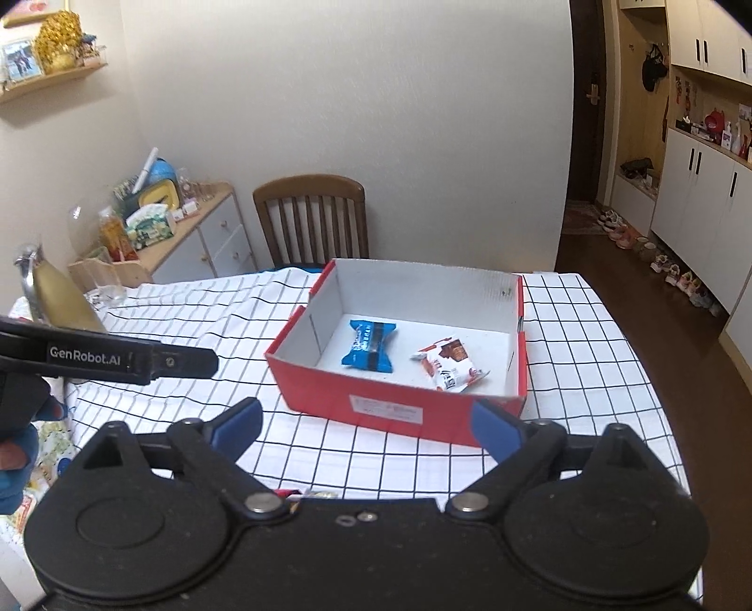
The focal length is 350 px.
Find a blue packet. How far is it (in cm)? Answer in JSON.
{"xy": [366, 355], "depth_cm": 47.1}
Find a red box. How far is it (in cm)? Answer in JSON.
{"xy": [432, 302], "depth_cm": 51.3}
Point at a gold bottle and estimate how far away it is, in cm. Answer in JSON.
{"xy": [69, 308], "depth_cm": 47.3}
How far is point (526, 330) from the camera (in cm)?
50.6
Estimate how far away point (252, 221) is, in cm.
130.0
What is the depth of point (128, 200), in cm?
89.8
